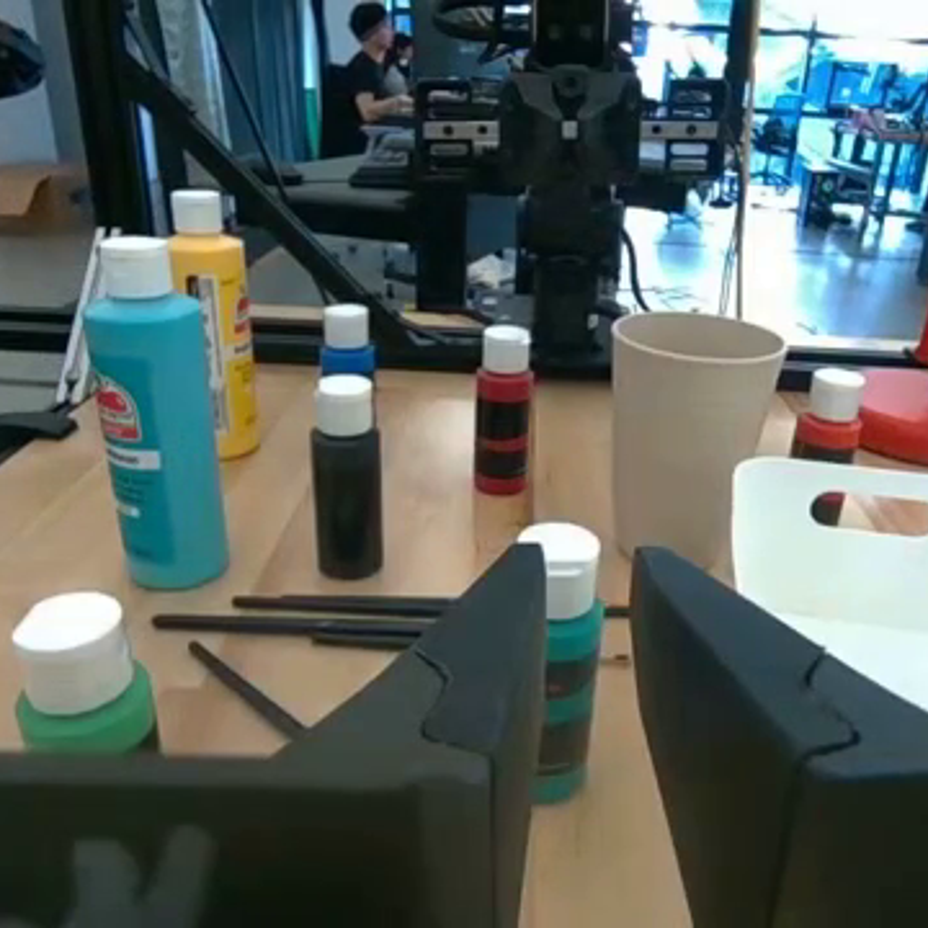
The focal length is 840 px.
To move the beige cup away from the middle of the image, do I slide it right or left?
Right
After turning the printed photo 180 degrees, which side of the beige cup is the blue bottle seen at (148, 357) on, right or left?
Right
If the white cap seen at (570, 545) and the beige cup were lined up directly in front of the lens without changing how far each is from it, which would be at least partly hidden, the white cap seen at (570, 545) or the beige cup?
The beige cup
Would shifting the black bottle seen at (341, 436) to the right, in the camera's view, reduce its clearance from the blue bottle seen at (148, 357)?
No
